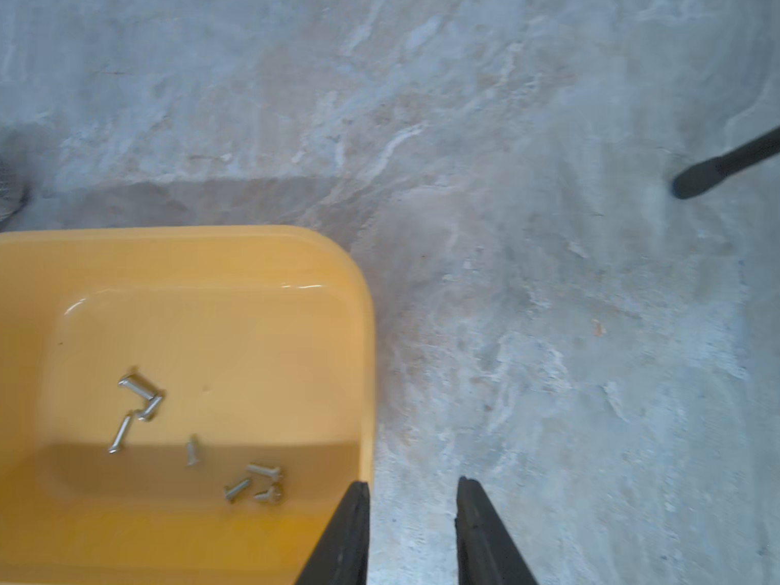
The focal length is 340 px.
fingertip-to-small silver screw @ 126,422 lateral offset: Left: 0.194 m
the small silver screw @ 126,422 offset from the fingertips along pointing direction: 0.108 m
